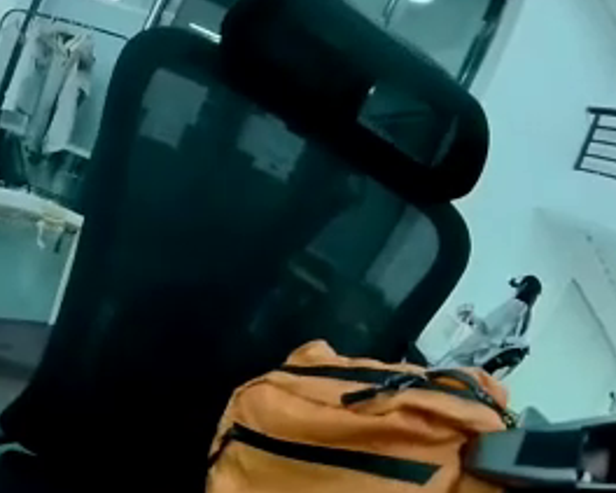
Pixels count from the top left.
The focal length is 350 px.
Operator: Let me know the depth of the surface at (283, 148). No need to be exact. Reply in plain English.
Robot: Depth: 17 inches.
Operator: Does the surface at (68, 75) appear deeper in the image than the surface at (162, 185)? Return a boolean.
Robot: True
Operator: Checking: how far is the surface at (264, 309) from my camera right now? No need to be exact. Reply in plain English.
Robot: It's about 16 inches away.
Operator: From where the camera is, is the surface at (229, 129) the more distant one compared to the surface at (416, 288)? Return a boolean.
Robot: False
